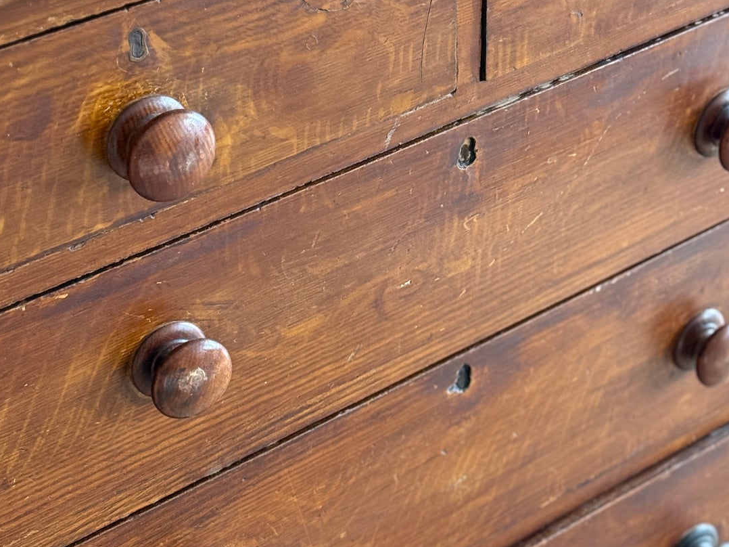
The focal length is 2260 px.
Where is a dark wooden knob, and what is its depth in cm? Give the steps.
Position in the image: (161, 149)
Endpoints: (116, 118), (206, 180)
Size in pixels = √((206 - 116)² + (180 - 118)²) = 109 px
True size ≈ 5.5 cm
Depth = focal length × true size / size in pixels = 2260 × 5.5 / 109 = 114.0 cm
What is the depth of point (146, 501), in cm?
127.5
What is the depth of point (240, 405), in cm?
128.6
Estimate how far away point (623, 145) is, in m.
1.390
